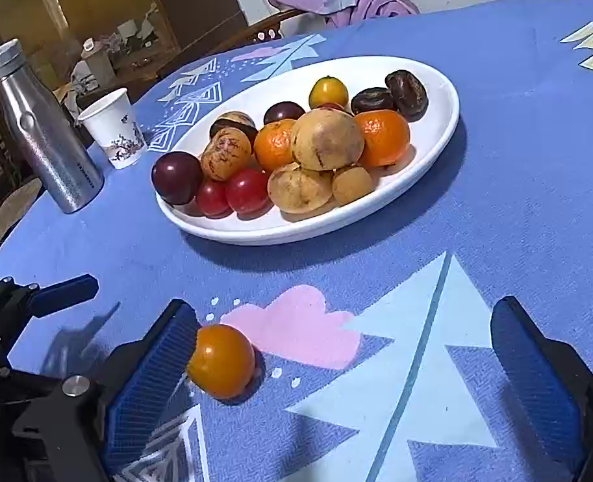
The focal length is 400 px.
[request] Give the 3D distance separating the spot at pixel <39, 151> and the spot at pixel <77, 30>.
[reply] They're about 1452 millimetres apart.
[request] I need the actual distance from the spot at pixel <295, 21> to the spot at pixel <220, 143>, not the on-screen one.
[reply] roughly 1243 millimetres
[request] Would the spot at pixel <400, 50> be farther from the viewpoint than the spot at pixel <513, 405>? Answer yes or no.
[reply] Yes
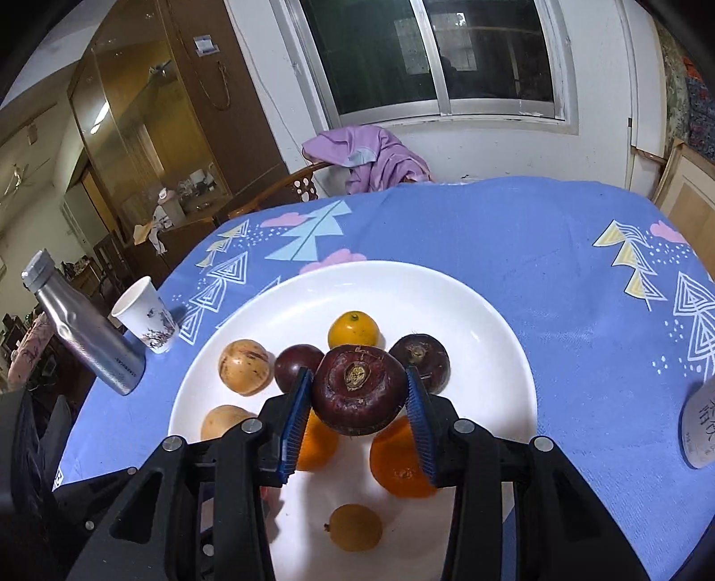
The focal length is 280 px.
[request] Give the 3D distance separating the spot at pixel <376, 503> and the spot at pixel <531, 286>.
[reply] They're about 215 millimetres apart.
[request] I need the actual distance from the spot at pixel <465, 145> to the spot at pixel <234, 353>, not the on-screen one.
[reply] roughly 1157 millimetres
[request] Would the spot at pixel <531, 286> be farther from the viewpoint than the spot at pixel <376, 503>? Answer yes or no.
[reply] Yes
